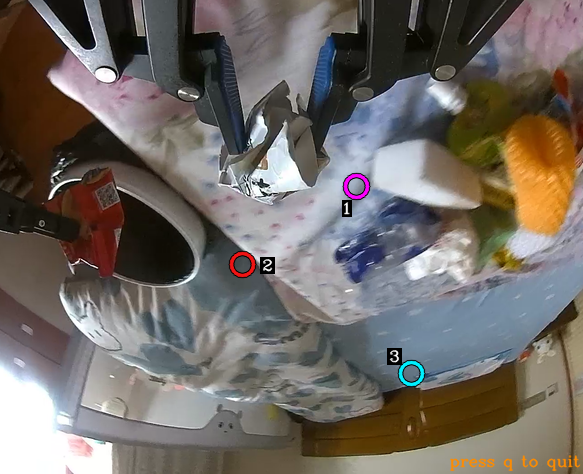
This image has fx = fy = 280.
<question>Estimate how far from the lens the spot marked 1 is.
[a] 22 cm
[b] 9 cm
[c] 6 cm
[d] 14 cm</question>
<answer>[a]</answer>
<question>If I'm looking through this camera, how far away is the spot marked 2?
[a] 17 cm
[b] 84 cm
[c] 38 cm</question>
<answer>[c]</answer>
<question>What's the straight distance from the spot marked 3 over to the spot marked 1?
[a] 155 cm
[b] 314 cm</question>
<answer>[a]</answer>
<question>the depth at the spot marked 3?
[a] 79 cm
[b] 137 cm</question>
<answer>[b]</answer>
